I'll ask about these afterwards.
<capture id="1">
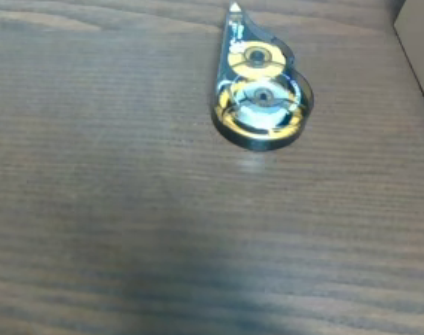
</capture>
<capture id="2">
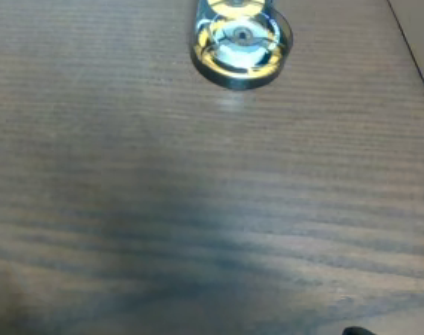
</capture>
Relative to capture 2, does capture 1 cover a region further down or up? Up
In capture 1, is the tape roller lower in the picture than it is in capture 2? Yes
